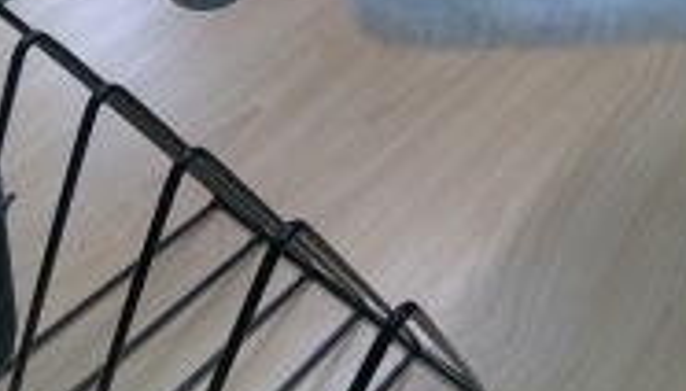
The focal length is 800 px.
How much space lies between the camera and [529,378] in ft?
1.178

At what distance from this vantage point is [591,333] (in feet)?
1.236

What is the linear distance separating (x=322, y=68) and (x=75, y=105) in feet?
0.479

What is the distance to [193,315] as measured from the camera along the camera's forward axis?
1.192 feet

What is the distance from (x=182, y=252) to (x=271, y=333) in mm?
61

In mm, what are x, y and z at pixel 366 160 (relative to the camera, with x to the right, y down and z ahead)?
(12, -19, 433)

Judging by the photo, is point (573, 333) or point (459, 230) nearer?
point (573, 333)

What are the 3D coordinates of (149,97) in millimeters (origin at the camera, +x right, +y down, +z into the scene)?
(-111, -56, 449)

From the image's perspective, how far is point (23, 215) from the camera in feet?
1.278

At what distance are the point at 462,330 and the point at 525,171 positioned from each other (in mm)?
108

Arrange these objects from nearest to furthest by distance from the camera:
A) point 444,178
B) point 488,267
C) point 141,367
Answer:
point 141,367, point 488,267, point 444,178

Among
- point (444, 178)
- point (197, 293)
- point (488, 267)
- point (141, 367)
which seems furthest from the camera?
point (444, 178)

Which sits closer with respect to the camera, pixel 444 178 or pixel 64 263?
pixel 64 263

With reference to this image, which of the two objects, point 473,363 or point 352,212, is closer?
point 473,363

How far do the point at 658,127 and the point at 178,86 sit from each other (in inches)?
10.87

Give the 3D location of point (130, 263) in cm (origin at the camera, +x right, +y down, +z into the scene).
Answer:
(-10.1, 3.2, 37.4)

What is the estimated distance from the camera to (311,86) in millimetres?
466

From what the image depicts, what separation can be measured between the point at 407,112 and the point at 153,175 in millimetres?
148

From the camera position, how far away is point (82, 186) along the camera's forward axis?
40.5 cm

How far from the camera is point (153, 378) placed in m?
0.342

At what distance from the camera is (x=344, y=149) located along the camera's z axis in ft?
1.434

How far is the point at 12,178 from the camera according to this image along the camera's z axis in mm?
405

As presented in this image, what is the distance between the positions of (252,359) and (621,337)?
0.167 m
